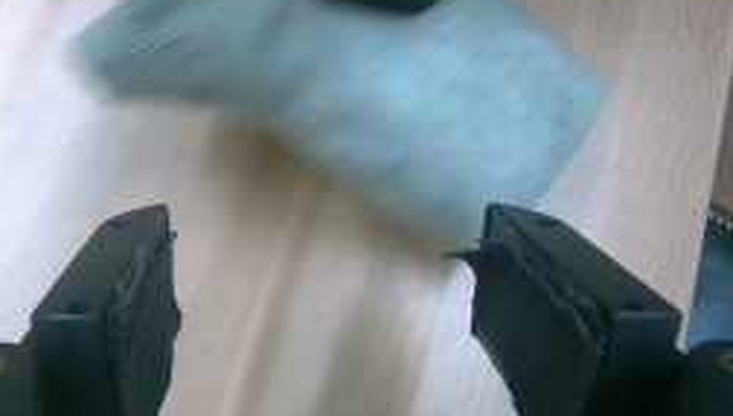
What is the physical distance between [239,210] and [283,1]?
47mm

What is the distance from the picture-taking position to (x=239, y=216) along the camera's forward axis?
0.457 feet

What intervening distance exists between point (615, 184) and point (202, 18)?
100 mm

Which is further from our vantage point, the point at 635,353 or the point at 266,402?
the point at 266,402

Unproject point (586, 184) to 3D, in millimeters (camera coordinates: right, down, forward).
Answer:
(49, -5, 152)

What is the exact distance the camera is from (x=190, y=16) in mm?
102

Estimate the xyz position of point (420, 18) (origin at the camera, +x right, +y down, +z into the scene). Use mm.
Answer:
(10, -38, 133)

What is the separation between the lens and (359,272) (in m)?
0.139

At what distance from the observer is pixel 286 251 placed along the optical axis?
0.454 ft

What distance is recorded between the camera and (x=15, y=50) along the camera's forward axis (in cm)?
14.4

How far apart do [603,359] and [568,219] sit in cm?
7.5

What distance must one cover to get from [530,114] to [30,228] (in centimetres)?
11.0

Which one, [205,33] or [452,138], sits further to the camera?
[452,138]

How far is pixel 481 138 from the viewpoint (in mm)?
131

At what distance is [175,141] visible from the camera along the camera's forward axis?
142 mm

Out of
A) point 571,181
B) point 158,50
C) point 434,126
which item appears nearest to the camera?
point 158,50

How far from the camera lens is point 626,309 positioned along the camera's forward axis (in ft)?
0.259

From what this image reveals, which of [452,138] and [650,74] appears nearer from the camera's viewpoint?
[452,138]

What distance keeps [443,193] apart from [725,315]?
11.7 centimetres

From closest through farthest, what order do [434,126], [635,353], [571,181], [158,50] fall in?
1. [635,353]
2. [158,50]
3. [434,126]
4. [571,181]

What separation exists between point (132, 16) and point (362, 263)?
7.0cm

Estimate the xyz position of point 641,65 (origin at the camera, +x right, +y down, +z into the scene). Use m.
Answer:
(0.064, -0.033, 0.163)

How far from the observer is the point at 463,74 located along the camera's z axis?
13.3 centimetres
